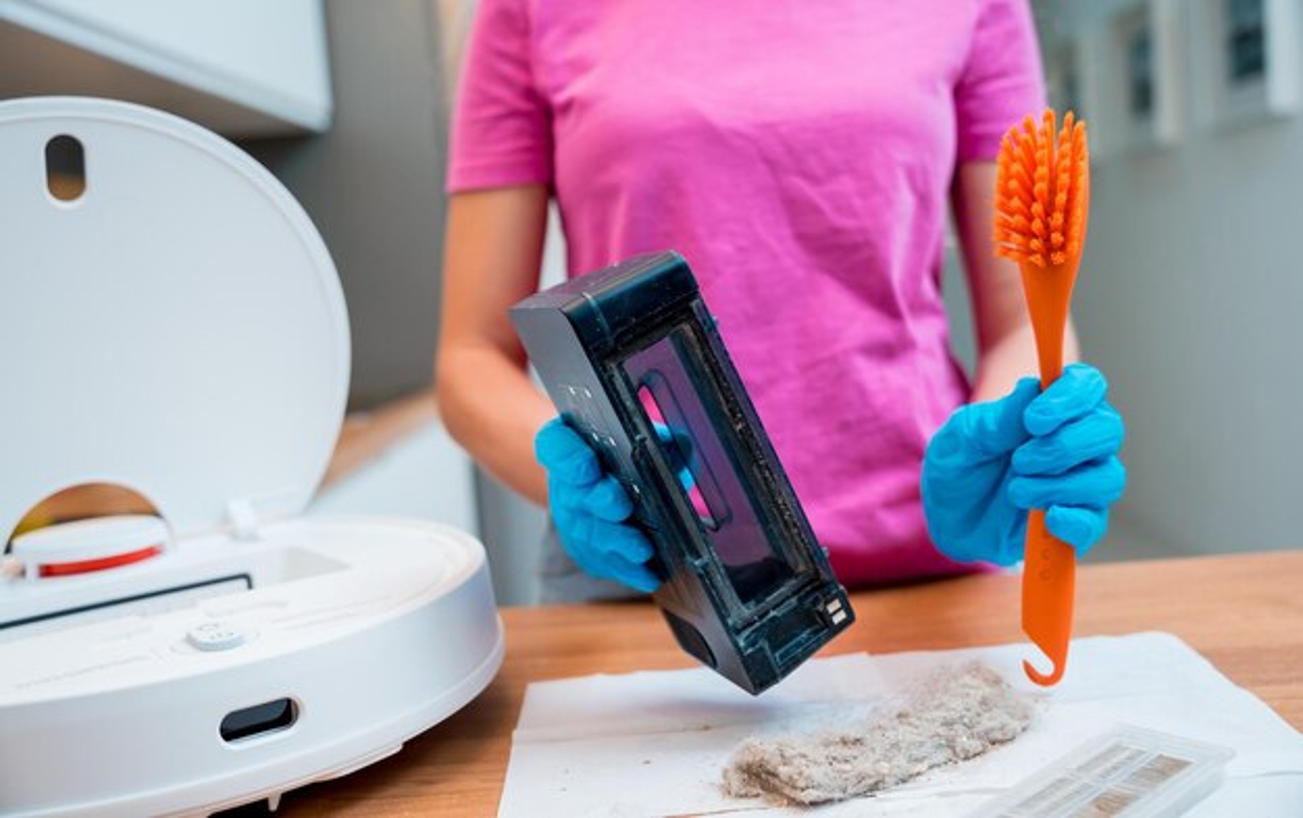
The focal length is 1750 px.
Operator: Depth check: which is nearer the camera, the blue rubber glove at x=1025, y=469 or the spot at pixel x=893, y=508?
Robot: the blue rubber glove at x=1025, y=469
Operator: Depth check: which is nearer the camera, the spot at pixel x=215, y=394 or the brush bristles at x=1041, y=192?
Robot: the brush bristles at x=1041, y=192
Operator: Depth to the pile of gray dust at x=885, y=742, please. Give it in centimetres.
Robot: around 79.7 centimetres
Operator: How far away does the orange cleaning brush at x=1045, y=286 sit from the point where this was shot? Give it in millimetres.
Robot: around 818 millimetres
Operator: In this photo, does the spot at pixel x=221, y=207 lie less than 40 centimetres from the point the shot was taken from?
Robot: no
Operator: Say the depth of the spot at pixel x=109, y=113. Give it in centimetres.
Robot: around 87.7 centimetres
